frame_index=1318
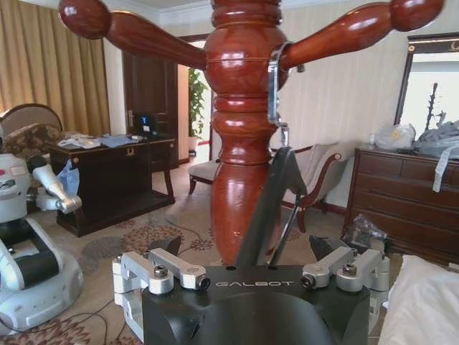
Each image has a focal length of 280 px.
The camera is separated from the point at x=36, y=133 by 10.9 ft.
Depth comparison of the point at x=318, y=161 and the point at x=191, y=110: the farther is the point at x=191, y=110.
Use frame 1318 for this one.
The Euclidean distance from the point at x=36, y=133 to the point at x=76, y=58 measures 4.7 ft.
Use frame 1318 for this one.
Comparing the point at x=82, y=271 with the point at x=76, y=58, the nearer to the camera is the point at x=82, y=271.
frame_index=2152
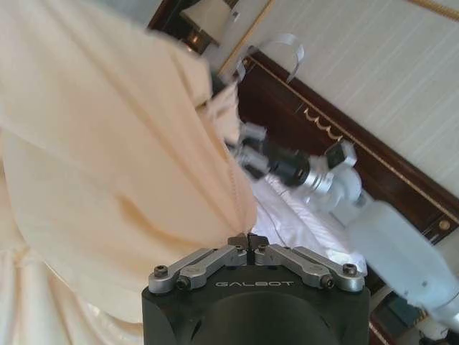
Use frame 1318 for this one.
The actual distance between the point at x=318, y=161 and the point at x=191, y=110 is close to 11.2 ft.
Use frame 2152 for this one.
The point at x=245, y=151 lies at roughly 1.4 ft from the camera.
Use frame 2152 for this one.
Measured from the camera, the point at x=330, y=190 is 1.6 ft away.
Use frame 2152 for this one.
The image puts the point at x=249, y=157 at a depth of 1.4 ft.
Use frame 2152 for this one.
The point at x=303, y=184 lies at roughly 1.6 ft from the camera.
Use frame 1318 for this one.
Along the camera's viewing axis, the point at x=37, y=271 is 4.9 ft out.
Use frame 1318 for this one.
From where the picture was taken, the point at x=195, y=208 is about 11.0 ft away.
